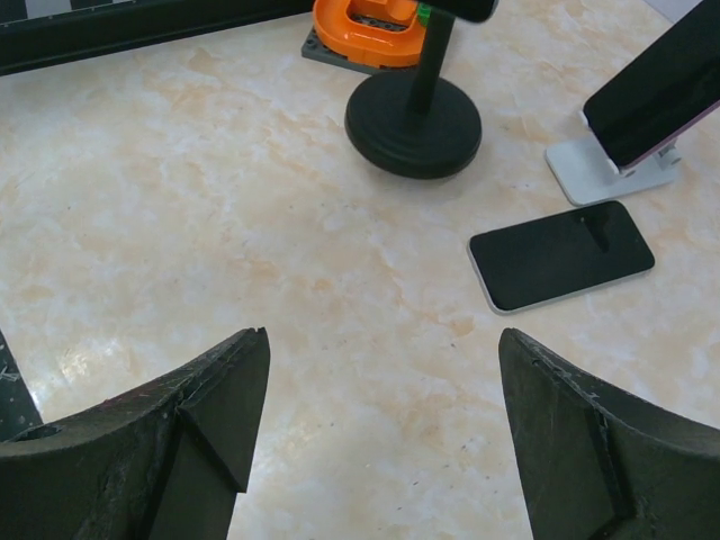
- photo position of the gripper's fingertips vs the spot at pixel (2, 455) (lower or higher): Higher.
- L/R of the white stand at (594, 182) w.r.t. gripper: Right.
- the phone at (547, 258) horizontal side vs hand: Right.
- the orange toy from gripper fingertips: 38.3 centimetres.
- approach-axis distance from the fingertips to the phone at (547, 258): 18.4 centimetres.
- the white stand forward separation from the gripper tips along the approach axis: 25.8 centimetres.
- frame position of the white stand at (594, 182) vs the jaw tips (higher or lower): Higher.
